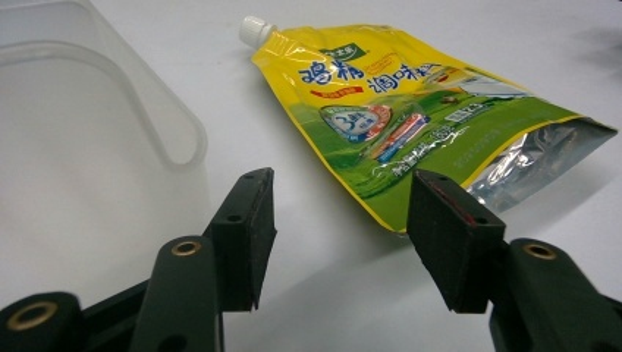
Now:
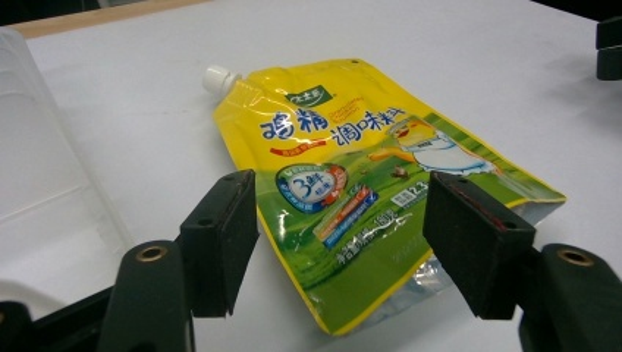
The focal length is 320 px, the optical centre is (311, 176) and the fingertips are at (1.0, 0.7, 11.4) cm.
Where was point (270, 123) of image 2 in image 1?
[308, 70]
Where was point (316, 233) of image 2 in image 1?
[367, 154]
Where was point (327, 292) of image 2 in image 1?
[386, 200]
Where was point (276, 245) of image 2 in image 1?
[329, 165]
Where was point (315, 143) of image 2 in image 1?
[353, 90]
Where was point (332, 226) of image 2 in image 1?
[384, 147]
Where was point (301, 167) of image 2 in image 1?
[341, 108]
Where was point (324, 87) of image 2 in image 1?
[357, 44]
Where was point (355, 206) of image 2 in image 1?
[406, 128]
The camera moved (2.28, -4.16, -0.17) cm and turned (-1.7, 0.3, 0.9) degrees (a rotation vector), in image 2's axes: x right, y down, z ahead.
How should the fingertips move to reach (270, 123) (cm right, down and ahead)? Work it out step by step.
Same point in image 1: (308, 70)
Lens distortion: small
Without the rotation = (308, 70) rotated by (1.7, -0.3, -0.9) degrees = (305, 59)
Parallax in y = 59 - 123 = -64 px
Pixels from centre = 59 - 176 = -117 px
Depth = (focal length · move down - pixels from centre · move ahead) / parallax = (320 · (-4.16) - (-117) · (-0.17)) / (-64) = (-1331.2 - 19.89) / (-64) = -1351.09 / (-64) = 21.1 cm
Right of the camera = (x - centre x) · depth / focal length = (270 - 311) · 21.1 / 320 = -2.7 cm
Down from the camera = (y - centre y) · depth / focal length = (123 - 176) · 21.1 / 320 = -3.5 cm
From the fingertips = (right, down, depth) - fingertips = (-2.7, -3.5, 21.1) - (1.0, 0.7, 11.4) = (-3.7, -4.2, 9.7) cm
Between the fingers? no
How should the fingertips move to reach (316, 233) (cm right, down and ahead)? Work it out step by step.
Same point in image 1: (367, 154)
Lens distortion: small
Without the rotation = (367, 154) rotated by (1.7, -0.3, -0.9) degrees = (365, 144)
Parallax in y = 144 - 233 = -89 px
Pixels from centre = 144 - 176 = -32 px
Depth = (focal length · move down - pixels from centre · move ahead) / parallax = (320 · (-4.16) - (-32) · (-0.17)) / (-89) = (-1331.2 - 5.44) / (-89) = -1336.64 / (-89) = 15.0 cm
Right of the camera = (x - centre x) · depth / focal length = (316 - 311) · 15.0 / 320 = 0.2 cm
Down from the camera = (y - centre y) · depth / focal length = (233 - 176) · 15.0 / 320 = 2.7 cm
From the fingertips = (right, down, depth) - fingertips = (0.2, 2.7, 15.0) - (1.0, 0.7, 11.4) = (-0.8, 2.0, 3.6) cm
Between the fingers? no
